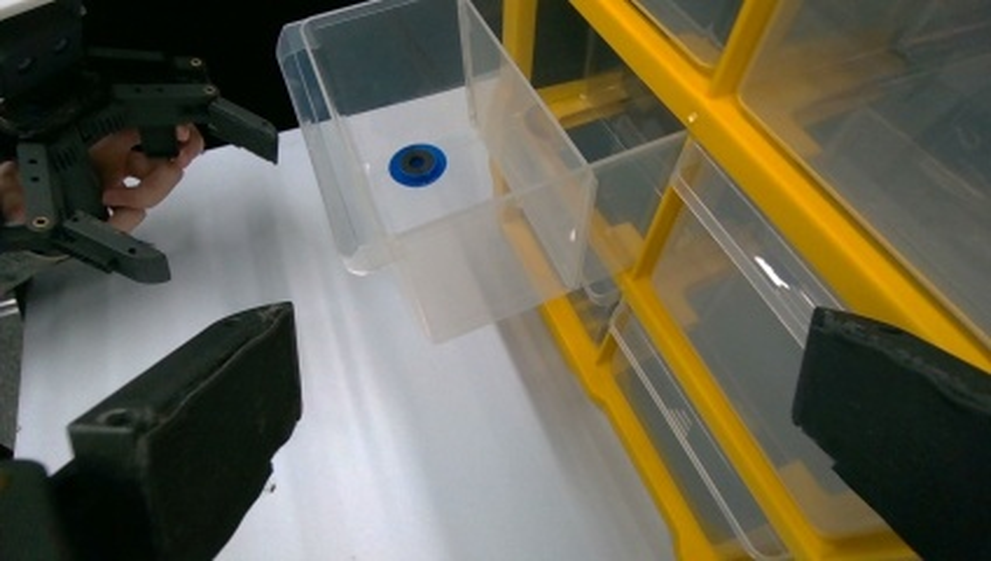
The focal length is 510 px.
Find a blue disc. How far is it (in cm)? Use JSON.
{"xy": [417, 164], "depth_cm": 25.4}
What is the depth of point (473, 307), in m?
0.195
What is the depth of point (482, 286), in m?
0.185
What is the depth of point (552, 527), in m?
0.283
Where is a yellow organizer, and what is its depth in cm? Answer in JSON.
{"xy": [765, 241], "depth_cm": 14.1}
